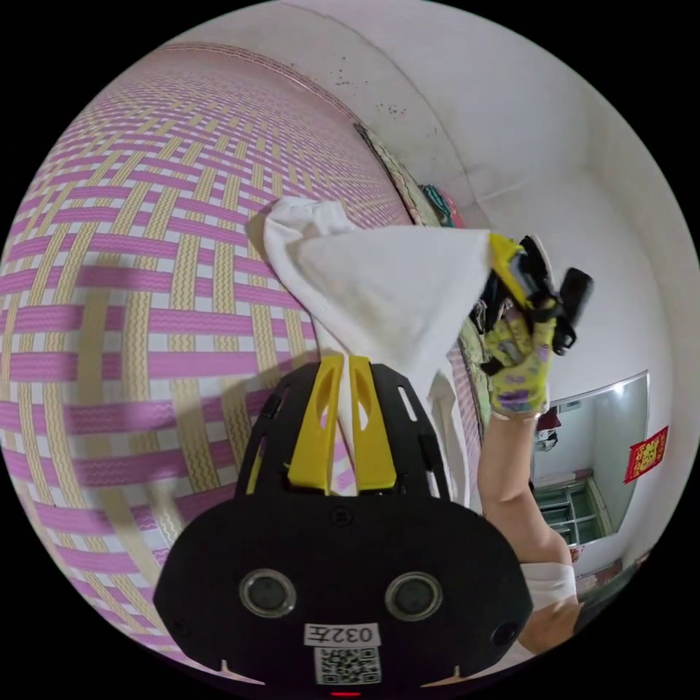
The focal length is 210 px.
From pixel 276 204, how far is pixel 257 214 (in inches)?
1.20

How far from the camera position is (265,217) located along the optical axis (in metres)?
0.16

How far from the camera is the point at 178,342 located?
0.307ft

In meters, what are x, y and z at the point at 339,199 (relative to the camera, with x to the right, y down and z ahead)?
(-0.023, -0.272, 0.291)

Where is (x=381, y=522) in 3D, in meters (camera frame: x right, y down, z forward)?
(0.008, 0.044, 0.044)

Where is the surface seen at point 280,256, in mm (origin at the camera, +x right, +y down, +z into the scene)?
(-62, -88, 159)

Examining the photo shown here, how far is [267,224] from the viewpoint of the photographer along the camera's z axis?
0.499 ft

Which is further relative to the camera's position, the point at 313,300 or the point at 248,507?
the point at 313,300

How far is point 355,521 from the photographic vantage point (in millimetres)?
44

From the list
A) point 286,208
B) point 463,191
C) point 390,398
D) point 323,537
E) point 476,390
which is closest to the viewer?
point 323,537

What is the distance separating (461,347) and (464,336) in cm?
4.5

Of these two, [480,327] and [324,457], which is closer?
[324,457]

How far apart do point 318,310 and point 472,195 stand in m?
2.46

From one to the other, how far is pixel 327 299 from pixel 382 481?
0.16 metres

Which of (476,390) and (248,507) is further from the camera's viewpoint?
(476,390)

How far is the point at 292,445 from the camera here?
7.0 cm

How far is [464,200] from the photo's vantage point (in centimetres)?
157.5

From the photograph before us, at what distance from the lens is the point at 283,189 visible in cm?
19.0

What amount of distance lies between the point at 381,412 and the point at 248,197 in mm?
223

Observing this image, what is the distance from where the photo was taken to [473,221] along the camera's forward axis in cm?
164.4

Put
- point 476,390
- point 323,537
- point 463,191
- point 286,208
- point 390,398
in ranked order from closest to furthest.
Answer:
point 323,537, point 390,398, point 286,208, point 476,390, point 463,191

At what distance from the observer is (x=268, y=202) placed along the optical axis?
0.17 metres

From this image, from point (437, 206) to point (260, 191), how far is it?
5.539ft
